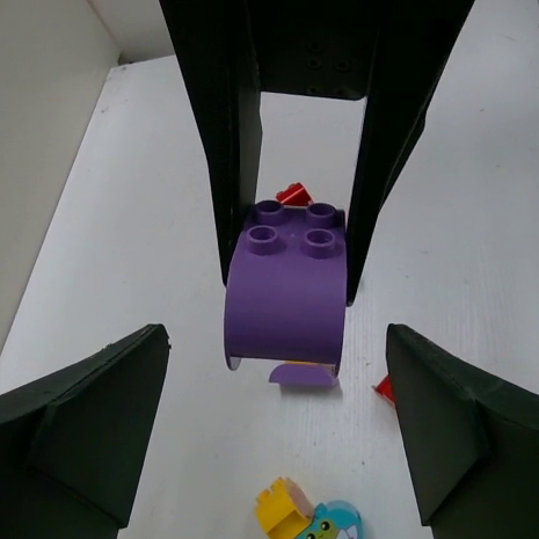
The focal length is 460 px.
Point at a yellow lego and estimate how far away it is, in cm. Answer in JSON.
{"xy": [283, 510], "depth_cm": 36.0}
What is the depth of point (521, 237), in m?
0.47
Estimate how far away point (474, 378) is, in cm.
9.5
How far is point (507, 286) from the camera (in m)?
0.45
